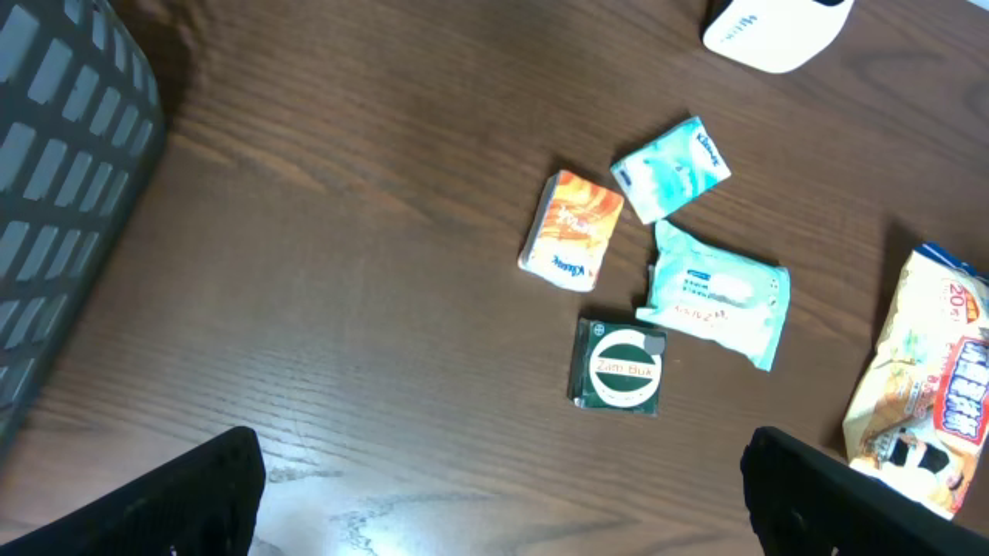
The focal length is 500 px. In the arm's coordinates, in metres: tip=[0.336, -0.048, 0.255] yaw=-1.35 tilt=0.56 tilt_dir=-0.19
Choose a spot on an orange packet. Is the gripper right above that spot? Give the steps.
Orange packet: at (561, 257)
Where the gripper would land: (404, 346)
Error right in the picture ≈ 0.104 m
Error up in the picture ≈ 0.063 m
Picture right, in the arm's axes = (cos(yaw), sin(yaw)) = (cos(-1.35), sin(-1.35)) = (0.219, -0.976)
Picture up, in the arm's axes = (-sin(yaw), cos(yaw)) = (0.976, 0.219)
Move = error right · picture right + error up · picture up = 0.104 · (0.219, -0.976) + 0.063 · (0.976, 0.219) = (0.084, -0.088) m
Target = tip + move = (0.336, -0.048) + (0.084, -0.088) = (0.420, -0.136) m
Length of the move = √(0.084² + (-0.088)²) = 0.122 m
Lined up (within 0.02 m)? 0.122 ≥ 0.02, so no
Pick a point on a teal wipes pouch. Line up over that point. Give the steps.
Teal wipes pouch: at (719, 294)
Where the gripper would land: (404, 346)
Error right in the picture ≈ 0.225 m
Error up in the picture ≈ 0.039 m
Picture right, in the arm's axes = (cos(yaw), sin(yaw)) = (cos(-1.35), sin(-1.35)) = (0.219, -0.976)
Picture up, in the arm's axes = (-sin(yaw), cos(yaw)) = (0.976, 0.219)
Move = error right · picture right + error up · picture up = 0.225 · (0.219, -0.976) + 0.039 · (0.976, 0.219) = (0.087, -0.211) m
Target = tip + move = (0.336, -0.048) + (0.087, -0.211) = (0.423, -0.259) m
Length of the move = √(0.087² + (-0.211)²) = 0.228 m
Lined up to begin with (within 0.02 m)? 0.228 ≥ 0.02, so no
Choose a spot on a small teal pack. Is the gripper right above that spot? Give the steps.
Small teal pack: at (674, 169)
Where the gripper would land: (404, 346)
Error right in the picture ≈ 0.190 m
Error up in the picture ≈ 0.130 m
Picture right, in the arm's axes = (cos(yaw), sin(yaw)) = (cos(-1.35), sin(-1.35)) = (0.219, -0.976)
Picture up, in the arm's axes = (-sin(yaw), cos(yaw)) = (0.976, 0.219)
Move = error right · picture right + error up · picture up = 0.190 · (0.219, -0.976) + 0.130 · (0.976, 0.219) = (0.168, -0.157) m
Target = tip + move = (0.336, -0.048) + (0.168, -0.157) = (0.504, -0.205) m
Length of the move = √(0.168² + (-0.157)²) = 0.230 m
Lined up (within 0.02 m)? 0.230 ≥ 0.02, so no
